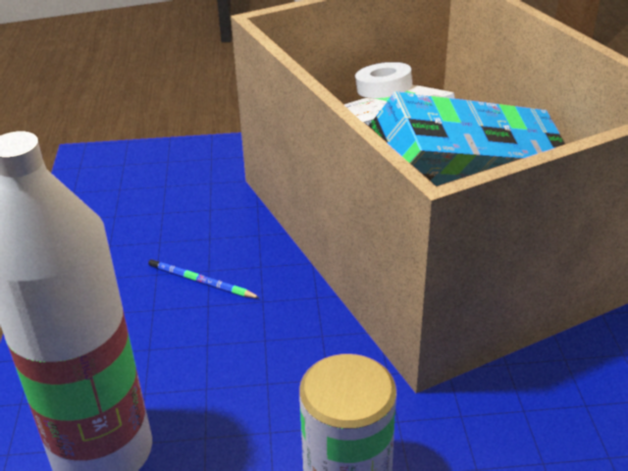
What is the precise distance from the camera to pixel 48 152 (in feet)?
8.468

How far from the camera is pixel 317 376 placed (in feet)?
2.081

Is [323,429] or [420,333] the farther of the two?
[420,333]

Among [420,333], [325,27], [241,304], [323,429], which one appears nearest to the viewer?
[323,429]

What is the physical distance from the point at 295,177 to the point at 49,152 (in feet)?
6.227

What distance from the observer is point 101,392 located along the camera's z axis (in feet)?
2.054

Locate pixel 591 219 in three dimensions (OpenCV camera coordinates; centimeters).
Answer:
(24.9, -1.5, 73.7)

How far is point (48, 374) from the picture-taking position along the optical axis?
599 mm

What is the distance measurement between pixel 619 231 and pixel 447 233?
21.2cm

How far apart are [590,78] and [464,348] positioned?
31.4cm

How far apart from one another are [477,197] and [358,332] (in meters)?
0.234

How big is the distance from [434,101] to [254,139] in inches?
9.68

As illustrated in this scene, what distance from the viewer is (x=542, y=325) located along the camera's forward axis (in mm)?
797

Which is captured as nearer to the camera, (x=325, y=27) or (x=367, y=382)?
(x=367, y=382)

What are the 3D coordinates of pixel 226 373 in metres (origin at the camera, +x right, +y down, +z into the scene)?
(-0.084, 0.132, 0.787)

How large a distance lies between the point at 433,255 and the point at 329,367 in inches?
4.84

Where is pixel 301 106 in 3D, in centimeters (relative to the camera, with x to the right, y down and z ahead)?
(-1.2, -12.6, 80.3)

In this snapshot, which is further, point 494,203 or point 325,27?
point 325,27

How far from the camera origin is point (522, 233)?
0.701 m

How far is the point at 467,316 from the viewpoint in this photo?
731mm

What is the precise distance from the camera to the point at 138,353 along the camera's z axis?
81.0cm

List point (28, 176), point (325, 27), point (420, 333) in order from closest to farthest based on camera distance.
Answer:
1. point (28, 176)
2. point (420, 333)
3. point (325, 27)

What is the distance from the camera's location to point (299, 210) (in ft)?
2.942
